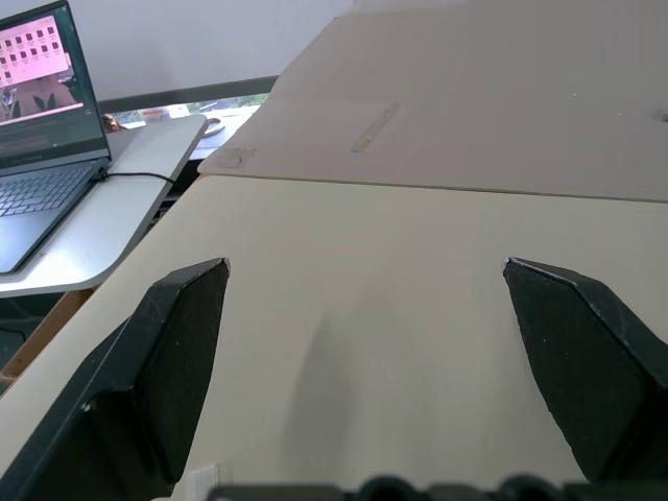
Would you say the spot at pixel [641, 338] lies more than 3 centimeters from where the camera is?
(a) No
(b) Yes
b
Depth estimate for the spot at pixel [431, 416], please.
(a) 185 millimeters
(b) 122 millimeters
b
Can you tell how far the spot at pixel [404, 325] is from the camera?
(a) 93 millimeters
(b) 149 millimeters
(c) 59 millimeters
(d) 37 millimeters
b
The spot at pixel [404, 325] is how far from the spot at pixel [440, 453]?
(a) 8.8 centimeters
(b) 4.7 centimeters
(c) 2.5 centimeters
b
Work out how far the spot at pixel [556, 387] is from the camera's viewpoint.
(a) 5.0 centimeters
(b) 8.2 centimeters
b
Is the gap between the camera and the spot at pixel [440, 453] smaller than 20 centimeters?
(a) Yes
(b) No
a
